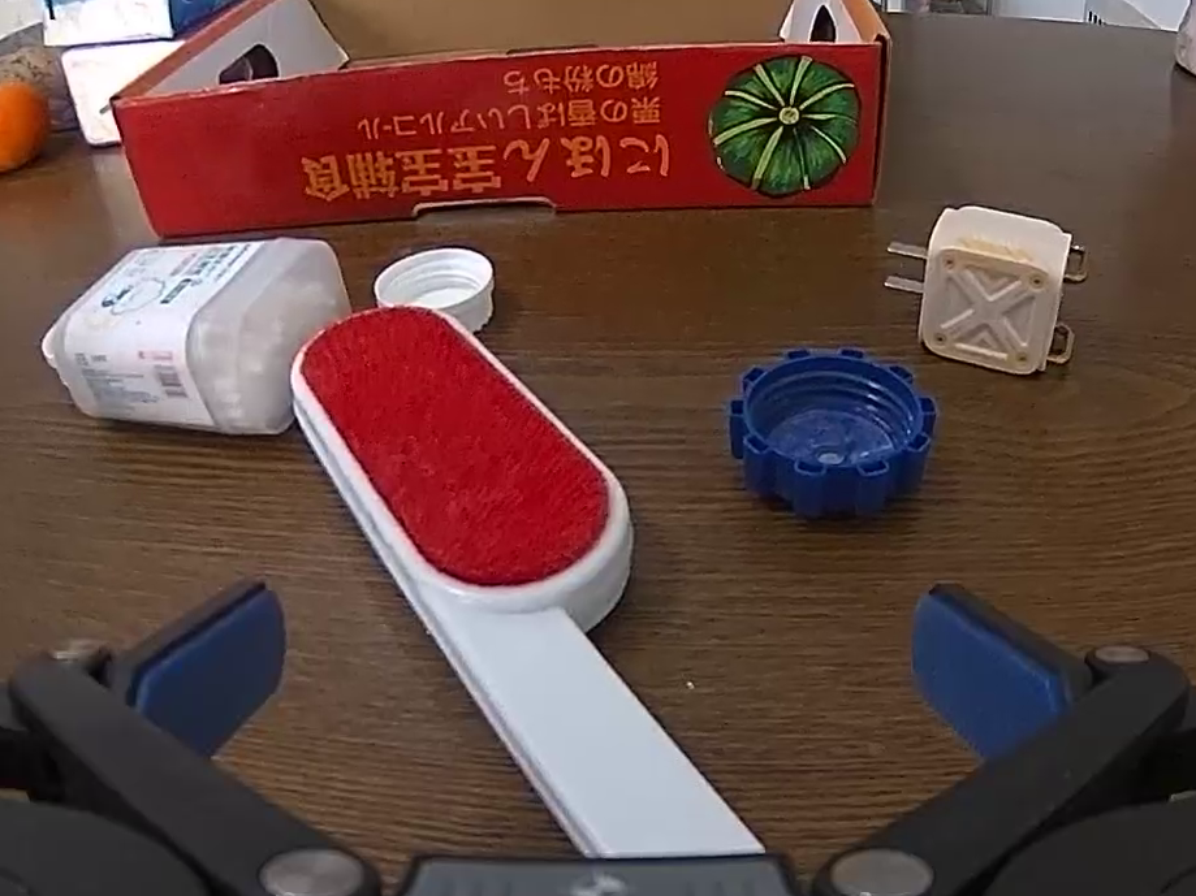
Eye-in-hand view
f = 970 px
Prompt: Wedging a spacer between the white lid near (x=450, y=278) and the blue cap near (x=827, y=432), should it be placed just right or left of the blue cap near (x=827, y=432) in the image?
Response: left

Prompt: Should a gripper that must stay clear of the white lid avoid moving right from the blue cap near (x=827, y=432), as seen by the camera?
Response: no

